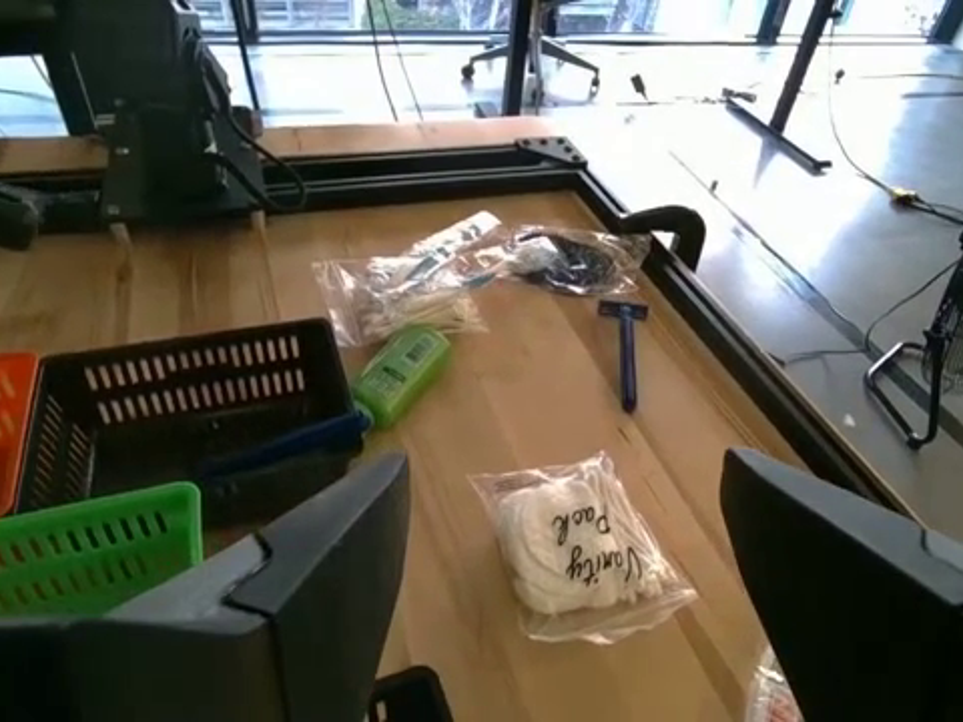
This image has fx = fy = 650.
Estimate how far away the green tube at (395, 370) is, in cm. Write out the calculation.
Actual size ≈ 3.9 cm
Opposite edges: (378, 354), (420, 393)
Size in pixels = sqrt((420 - 378)^2 + (393 - 354)^2) = 57 px
Distance from the camera = focal length * actual size / size in pixels = 650 * 3.9 / 57 = 44.5 cm
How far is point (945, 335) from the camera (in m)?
1.516
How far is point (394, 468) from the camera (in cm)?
9.3
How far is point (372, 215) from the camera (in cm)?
59.3
